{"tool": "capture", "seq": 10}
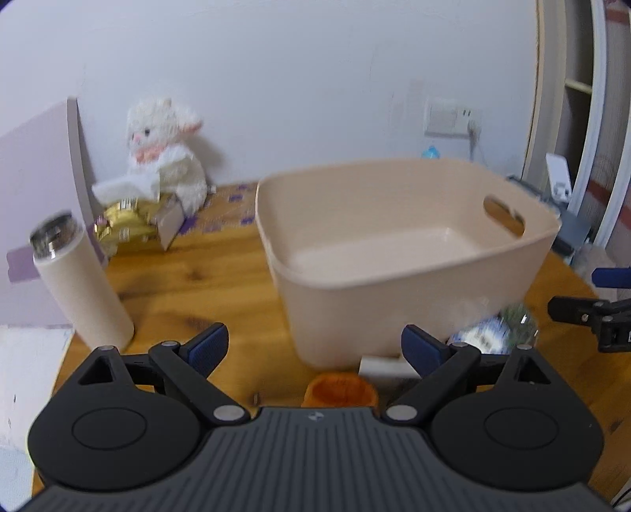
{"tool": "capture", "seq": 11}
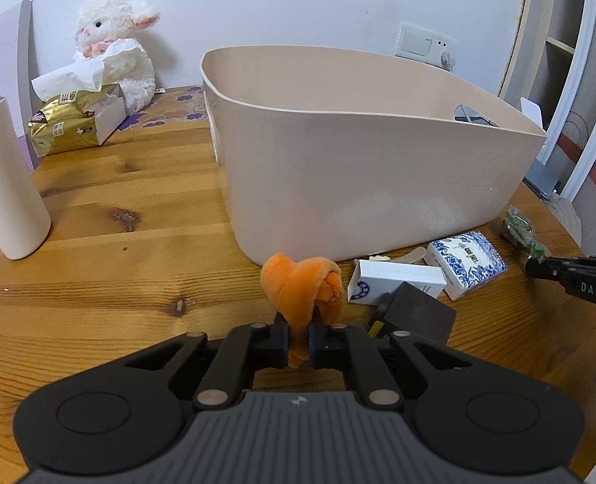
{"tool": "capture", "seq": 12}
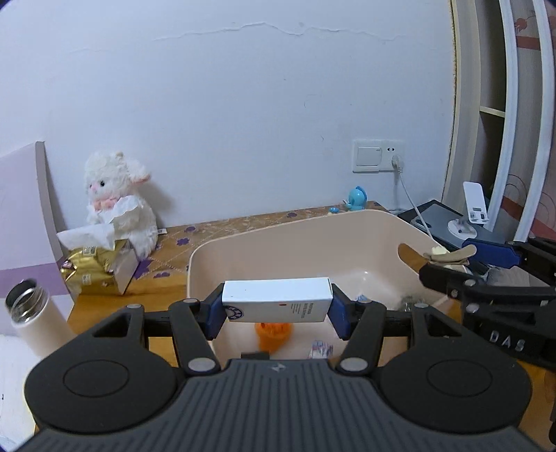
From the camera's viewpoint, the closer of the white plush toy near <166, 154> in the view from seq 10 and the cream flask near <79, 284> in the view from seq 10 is the cream flask.
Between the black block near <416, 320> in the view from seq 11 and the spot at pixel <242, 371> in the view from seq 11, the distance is 0.108 m.
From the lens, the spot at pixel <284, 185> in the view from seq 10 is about 0.327 m away.
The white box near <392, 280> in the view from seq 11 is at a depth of 0.165 m.
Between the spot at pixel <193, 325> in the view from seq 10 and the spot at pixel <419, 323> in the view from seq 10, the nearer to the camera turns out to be the spot at pixel <419, 323> in the view from seq 10.
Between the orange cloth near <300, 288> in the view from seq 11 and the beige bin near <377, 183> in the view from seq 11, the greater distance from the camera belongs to the beige bin.
